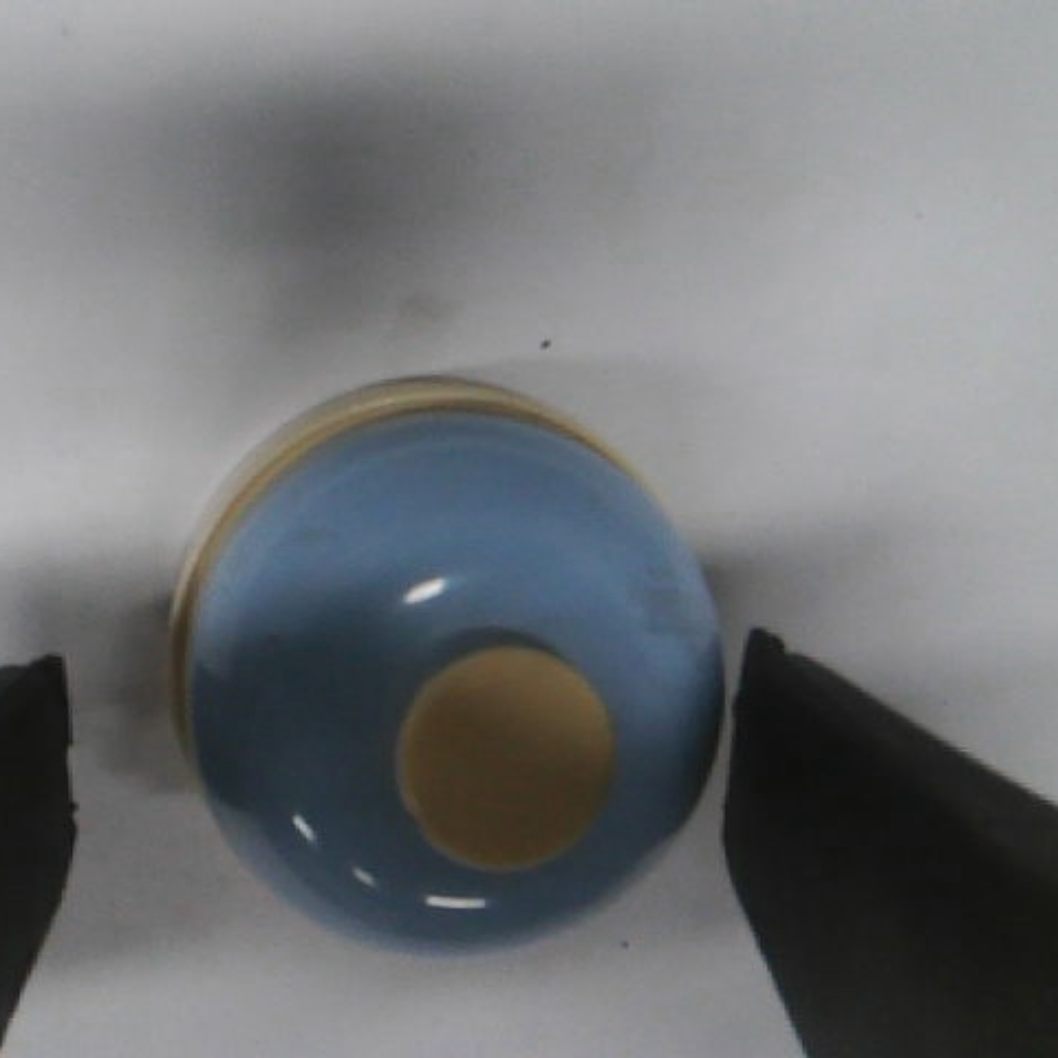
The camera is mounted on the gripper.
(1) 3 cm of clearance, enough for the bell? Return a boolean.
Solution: False
